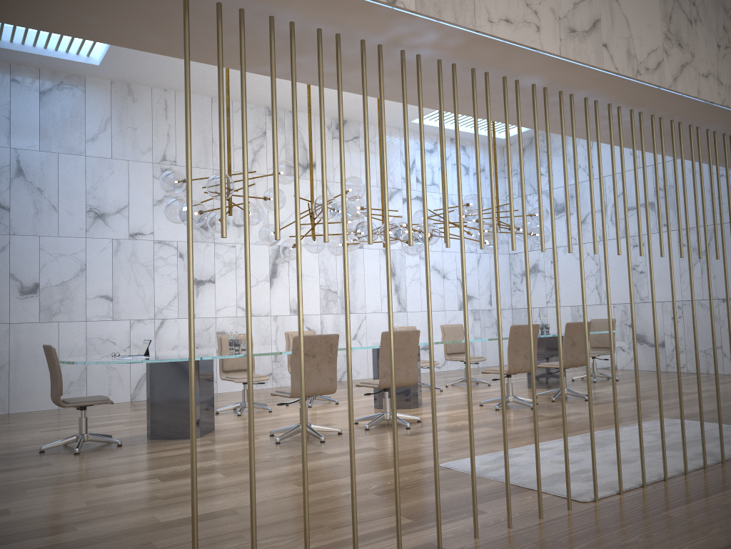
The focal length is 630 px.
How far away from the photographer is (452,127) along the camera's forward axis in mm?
13157

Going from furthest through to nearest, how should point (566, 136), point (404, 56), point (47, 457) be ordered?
point (566, 136) → point (47, 457) → point (404, 56)

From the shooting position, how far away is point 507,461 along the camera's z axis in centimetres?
334

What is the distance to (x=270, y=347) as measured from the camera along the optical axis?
7.60 meters

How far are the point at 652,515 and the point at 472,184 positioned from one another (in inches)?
439

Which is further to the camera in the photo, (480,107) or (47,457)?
(47,457)

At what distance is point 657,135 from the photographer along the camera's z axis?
5067 millimetres

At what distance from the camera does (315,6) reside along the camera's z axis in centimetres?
279

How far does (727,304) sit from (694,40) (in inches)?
75.6

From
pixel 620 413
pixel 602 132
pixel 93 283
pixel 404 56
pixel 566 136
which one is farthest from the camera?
pixel 566 136

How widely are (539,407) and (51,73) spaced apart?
8370 mm

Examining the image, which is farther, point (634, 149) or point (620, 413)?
point (620, 413)

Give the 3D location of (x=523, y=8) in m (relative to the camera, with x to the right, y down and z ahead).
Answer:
(0.82, -1.38, 3.29)

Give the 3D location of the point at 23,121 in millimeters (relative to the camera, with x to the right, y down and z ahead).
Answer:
(-4949, -2219, 9172)

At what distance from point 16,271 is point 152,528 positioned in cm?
676

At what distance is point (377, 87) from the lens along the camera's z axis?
3.80 m

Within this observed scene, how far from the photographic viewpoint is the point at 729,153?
5.74m

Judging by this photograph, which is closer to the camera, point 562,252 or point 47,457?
point 47,457

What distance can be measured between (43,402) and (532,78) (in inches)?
324

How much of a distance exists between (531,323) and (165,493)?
267 centimetres

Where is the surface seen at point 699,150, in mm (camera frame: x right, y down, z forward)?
(2466, -915, 4678)

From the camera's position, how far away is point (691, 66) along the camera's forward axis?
418 cm

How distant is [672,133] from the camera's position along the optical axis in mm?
4499
